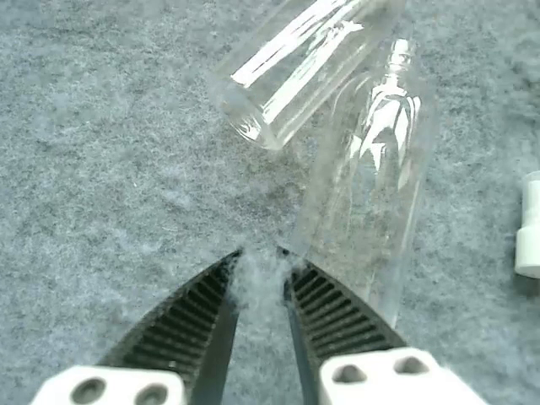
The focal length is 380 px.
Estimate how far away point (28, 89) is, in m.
0.184
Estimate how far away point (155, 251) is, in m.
0.162
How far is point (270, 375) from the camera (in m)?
0.148
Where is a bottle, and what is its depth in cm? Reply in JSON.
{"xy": [357, 218], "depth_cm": 16.4}
